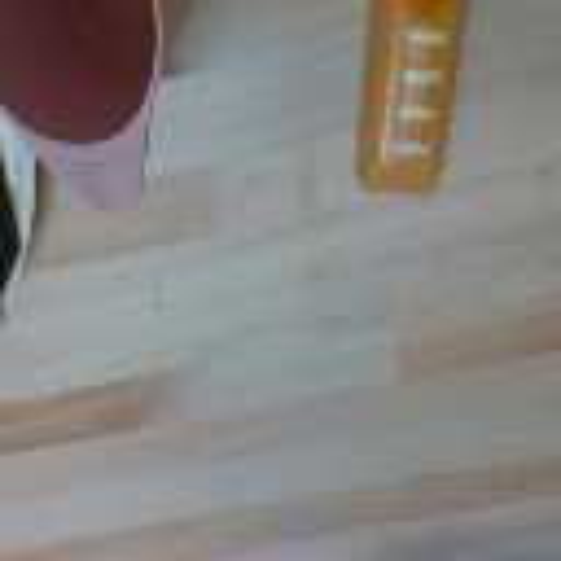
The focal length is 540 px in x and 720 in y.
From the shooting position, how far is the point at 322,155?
1.104ft

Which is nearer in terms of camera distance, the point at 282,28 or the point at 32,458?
the point at 282,28

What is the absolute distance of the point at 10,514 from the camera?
44.0 cm

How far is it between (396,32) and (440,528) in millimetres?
306

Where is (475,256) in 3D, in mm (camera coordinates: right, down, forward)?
(129, -11, 362)

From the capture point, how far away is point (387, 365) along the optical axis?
0.393m

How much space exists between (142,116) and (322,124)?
138 mm

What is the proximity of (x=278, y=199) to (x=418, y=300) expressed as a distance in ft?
0.367

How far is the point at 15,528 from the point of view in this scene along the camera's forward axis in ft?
1.460

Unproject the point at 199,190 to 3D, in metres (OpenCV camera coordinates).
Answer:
(-0.052, -0.042, 0.345)

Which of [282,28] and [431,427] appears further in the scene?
[431,427]

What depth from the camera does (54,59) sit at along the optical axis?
0.268 metres

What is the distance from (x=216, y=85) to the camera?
323 millimetres

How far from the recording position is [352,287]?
370 mm

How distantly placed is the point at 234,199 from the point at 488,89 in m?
0.162

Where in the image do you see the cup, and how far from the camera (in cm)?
(89, 89), 27.3 cm

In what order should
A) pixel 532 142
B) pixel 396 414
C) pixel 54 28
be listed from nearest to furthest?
1. pixel 54 28
2. pixel 532 142
3. pixel 396 414

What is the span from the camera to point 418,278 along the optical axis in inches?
14.49
